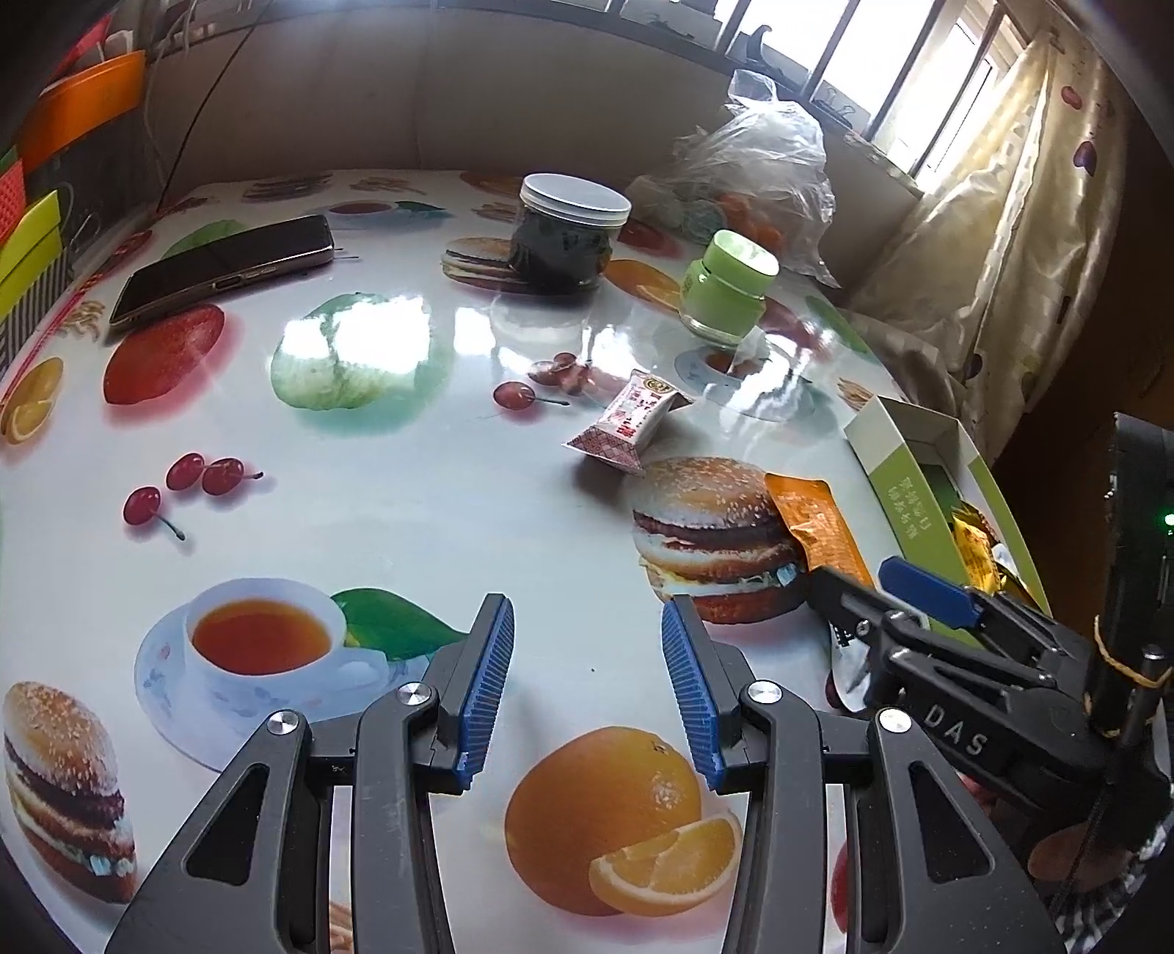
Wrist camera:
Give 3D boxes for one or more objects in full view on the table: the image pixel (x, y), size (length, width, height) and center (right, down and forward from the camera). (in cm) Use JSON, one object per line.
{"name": "red white snack packet", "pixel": [628, 423], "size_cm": [5.9, 2.9, 1.9], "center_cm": [2.1, -2.3, 19.6]}

